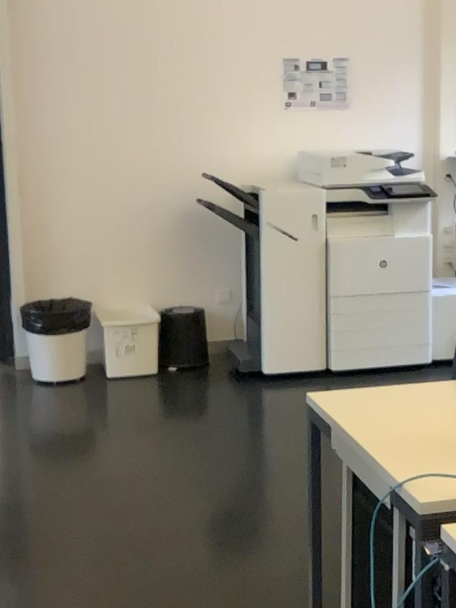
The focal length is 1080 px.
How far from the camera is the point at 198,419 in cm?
501

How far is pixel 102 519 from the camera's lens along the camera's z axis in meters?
3.90

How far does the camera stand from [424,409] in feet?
8.71

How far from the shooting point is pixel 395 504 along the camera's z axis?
2222 mm

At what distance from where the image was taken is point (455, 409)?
265 cm

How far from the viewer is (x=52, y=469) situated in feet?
14.4

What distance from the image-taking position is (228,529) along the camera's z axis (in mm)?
3783

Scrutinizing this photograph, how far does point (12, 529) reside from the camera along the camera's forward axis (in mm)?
3830
